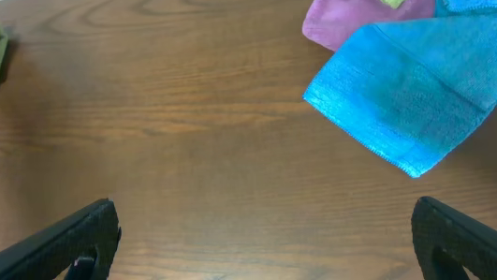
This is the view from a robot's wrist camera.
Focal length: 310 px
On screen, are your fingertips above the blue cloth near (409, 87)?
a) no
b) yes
a
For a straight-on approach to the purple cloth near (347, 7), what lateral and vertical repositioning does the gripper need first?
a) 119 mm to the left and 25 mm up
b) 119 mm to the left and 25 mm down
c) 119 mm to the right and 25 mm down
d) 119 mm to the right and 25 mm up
d
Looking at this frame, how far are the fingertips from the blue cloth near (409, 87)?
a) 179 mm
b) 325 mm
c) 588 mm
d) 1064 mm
b
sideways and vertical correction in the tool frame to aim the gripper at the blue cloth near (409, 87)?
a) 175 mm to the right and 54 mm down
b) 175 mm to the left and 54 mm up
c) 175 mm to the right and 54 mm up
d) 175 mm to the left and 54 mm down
a
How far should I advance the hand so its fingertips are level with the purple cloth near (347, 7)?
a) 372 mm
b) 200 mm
a
